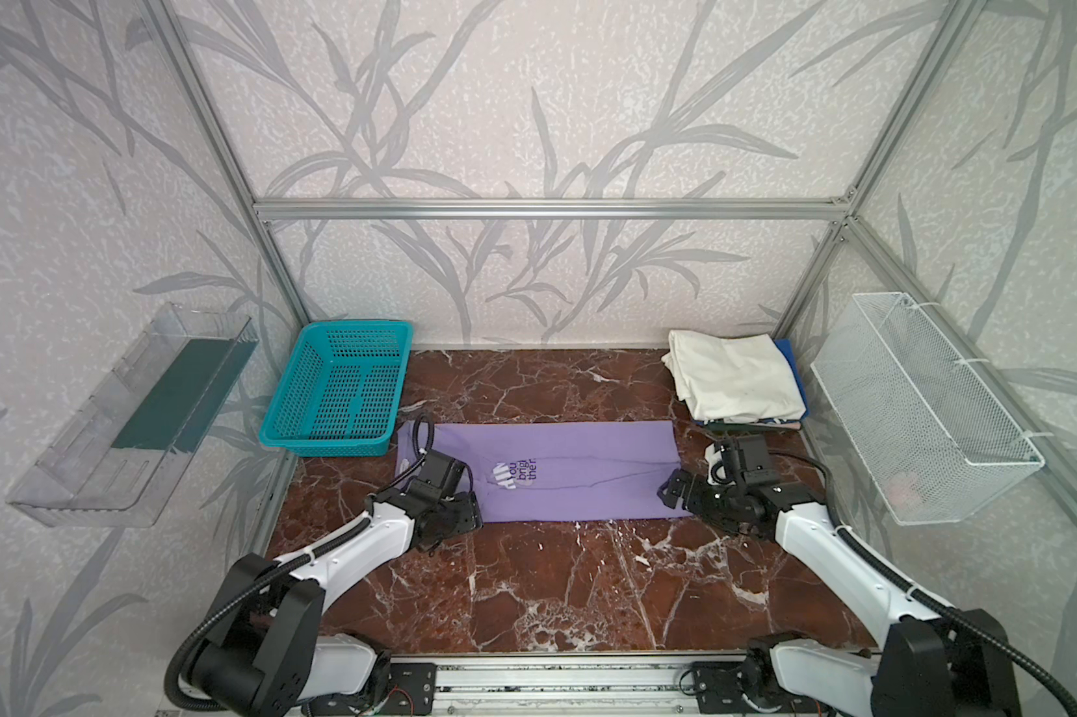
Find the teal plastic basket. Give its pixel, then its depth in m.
(341, 393), 1.143 m
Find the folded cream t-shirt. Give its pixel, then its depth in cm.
(745, 378), 106.1 cm
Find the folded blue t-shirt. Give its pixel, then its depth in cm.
(786, 345), 120.3 cm
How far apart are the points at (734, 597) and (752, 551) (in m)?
0.10
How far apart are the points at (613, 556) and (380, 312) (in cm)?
79.6
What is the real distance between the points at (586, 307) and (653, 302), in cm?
16.6
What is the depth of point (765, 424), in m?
1.03
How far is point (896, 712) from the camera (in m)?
0.43
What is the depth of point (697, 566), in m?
0.88
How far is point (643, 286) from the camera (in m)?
1.16
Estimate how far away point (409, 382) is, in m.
1.18
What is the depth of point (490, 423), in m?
1.09
